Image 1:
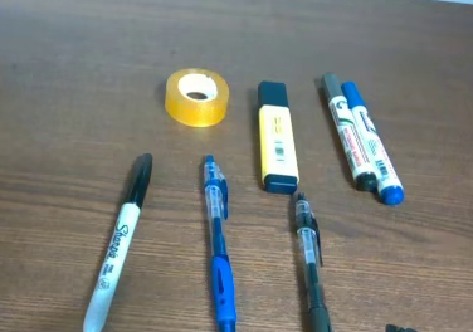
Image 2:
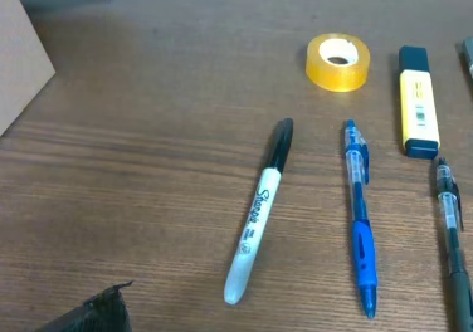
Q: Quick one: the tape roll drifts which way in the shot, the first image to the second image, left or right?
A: right
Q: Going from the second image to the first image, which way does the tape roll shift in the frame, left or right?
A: left
